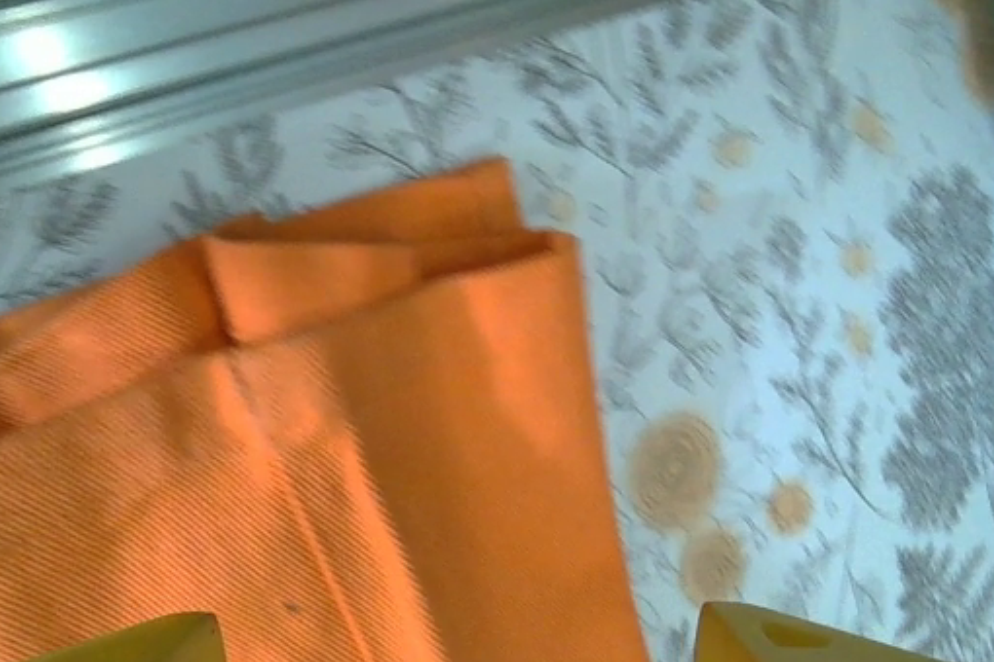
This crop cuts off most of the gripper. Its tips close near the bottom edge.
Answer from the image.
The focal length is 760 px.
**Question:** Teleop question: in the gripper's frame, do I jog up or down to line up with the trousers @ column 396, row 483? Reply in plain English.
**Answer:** In the tool frame, pointing straight at the trousers @ column 396, row 483 requires the gripper to move down.

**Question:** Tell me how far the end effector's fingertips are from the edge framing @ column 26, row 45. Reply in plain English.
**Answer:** The edge framing @ column 26, row 45 lies roughly 18 cm from the fingertips.

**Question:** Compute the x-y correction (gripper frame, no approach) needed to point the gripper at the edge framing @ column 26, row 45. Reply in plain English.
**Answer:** Aligning the claw with the edge framing @ column 26, row 45 in gripper coordinates takes 10 cm to the left and 6 cm up.

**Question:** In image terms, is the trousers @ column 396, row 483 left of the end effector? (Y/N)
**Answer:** Y

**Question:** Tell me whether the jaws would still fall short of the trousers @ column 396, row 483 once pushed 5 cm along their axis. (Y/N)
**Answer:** Y

